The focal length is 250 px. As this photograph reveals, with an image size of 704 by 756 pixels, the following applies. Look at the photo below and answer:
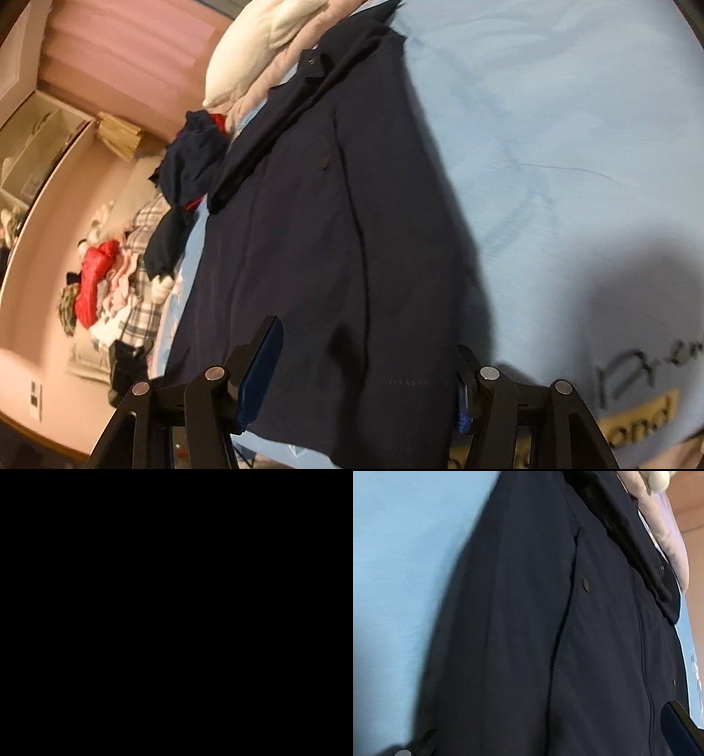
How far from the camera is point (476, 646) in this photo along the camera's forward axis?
108 mm

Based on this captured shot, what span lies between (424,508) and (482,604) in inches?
2.55

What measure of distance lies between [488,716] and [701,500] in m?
1.79

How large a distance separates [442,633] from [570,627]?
0.09 meters

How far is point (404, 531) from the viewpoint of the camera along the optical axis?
0.11 meters

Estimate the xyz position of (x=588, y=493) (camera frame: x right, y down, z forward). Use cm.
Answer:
(6.5, -14.4, 27.2)

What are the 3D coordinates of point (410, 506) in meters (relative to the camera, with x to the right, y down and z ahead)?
(-0.065, -0.057, 0.117)

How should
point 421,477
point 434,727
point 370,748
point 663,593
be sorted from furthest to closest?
point 663,593 > point 421,477 > point 434,727 > point 370,748

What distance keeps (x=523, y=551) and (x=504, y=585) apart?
0.125ft

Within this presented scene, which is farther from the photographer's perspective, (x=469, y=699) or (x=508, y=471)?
(x=508, y=471)

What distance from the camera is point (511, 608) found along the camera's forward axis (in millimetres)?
135

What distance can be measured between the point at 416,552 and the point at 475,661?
6.0cm

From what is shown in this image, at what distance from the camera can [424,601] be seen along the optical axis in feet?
0.36

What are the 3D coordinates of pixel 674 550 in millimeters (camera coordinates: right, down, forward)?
(533, -249, 814)

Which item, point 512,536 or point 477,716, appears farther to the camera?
point 512,536

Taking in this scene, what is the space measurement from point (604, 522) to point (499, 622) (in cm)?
24.2

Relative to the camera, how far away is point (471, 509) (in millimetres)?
150

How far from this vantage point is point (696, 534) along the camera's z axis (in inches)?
55.49

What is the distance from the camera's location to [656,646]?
31.3 centimetres

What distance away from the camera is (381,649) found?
8.9 centimetres

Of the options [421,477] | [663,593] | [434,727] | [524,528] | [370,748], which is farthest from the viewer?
[663,593]

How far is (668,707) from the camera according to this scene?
0.290ft

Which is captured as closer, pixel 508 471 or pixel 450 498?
pixel 450 498
